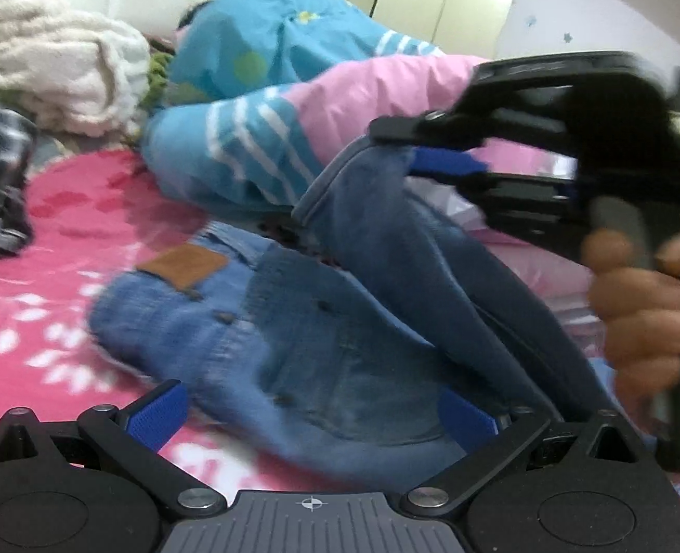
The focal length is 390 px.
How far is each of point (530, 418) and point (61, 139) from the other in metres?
0.59

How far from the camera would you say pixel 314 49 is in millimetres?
455

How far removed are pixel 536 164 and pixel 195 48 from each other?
46.7cm

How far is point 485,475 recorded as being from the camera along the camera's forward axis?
66mm

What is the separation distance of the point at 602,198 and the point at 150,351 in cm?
21.9

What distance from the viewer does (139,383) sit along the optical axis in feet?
0.62

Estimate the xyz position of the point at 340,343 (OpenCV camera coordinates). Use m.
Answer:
(0.001, 0.046, 0.265)

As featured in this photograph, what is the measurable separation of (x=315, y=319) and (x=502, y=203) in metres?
0.15

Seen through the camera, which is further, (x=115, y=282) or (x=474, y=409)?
(x=115, y=282)

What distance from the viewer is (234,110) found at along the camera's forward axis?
0.29 m

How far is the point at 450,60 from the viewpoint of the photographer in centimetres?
31.4

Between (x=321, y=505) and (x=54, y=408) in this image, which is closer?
(x=321, y=505)

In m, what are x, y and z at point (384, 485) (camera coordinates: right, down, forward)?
(0.023, 0.103, 0.173)

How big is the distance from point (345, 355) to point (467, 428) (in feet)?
0.48

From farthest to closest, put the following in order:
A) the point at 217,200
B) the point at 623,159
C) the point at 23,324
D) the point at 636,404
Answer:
the point at 217,200 → the point at 23,324 → the point at 623,159 → the point at 636,404

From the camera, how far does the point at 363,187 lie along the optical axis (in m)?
0.21

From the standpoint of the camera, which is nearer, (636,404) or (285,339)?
(636,404)

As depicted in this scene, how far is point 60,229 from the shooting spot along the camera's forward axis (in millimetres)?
295

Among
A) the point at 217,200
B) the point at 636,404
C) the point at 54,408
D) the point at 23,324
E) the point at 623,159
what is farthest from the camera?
the point at 217,200

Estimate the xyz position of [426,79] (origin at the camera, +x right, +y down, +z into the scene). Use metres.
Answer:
(0.077, -0.172, 0.306)

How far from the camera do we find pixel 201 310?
0.20 metres

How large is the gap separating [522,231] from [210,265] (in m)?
0.19

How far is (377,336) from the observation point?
11.27 inches
